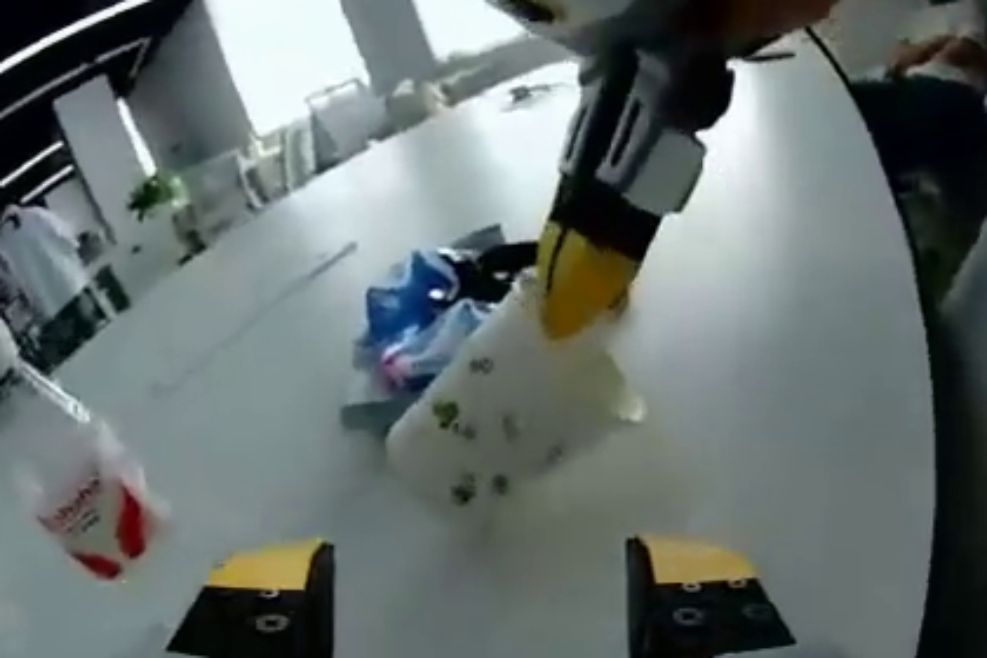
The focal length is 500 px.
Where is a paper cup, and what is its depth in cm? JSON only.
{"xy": [522, 400], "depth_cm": 15.8}
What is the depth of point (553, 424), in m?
0.158
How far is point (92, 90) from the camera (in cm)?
378.5
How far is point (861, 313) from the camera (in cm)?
22.1
